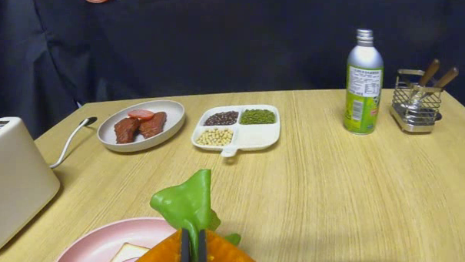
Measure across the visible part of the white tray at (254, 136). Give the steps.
Physical size: about 16.1 cm
Edge pixels: (193, 133), (280, 128)
Size in the image = sqrt((280 - 193)^2 + (133 - 128)^2) = 87 px
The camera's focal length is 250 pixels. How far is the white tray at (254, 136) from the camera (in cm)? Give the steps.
Depth = focal length * physical size / size in the image = 250 * 16.1 / 87 = 46.3 cm
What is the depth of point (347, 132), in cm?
39.4
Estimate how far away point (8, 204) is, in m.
0.286
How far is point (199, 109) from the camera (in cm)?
61.5
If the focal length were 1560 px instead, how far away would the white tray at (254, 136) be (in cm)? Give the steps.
Depth = focal length * physical size / size in the image = 1560 * 16.1 / 87 = 288.7 cm
